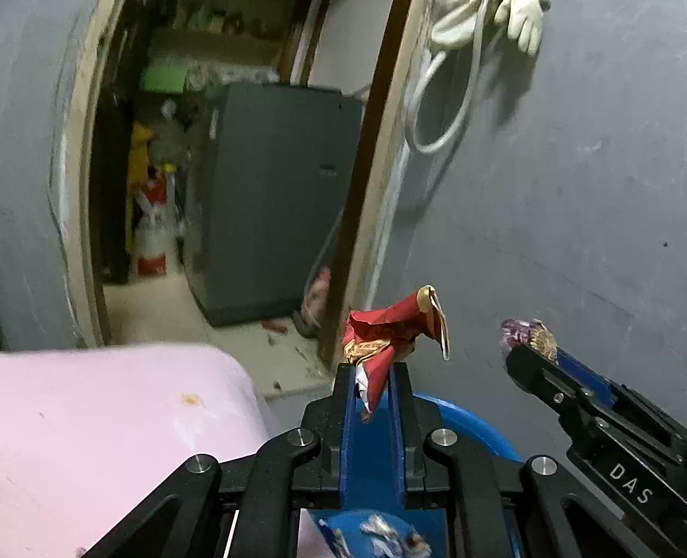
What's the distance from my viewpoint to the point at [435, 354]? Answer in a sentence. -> In camera coordinates, the point at [435, 354] has a depth of 84.8 cm.
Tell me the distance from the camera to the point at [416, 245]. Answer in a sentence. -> Measured from the camera, the point at [416, 245] is 89.5 cm away.
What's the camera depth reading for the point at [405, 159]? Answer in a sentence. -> The estimated depth of the point at [405, 159] from the camera is 78.6 cm.
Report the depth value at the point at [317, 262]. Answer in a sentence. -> The point at [317, 262] lies at roughly 121.9 cm from the camera.
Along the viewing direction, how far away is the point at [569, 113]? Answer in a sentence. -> In this image, the depth of the point at [569, 113] is roughly 48.5 cm.
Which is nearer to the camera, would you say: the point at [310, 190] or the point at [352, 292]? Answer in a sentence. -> Out of the point at [310, 190] and the point at [352, 292], closest to the camera is the point at [352, 292].
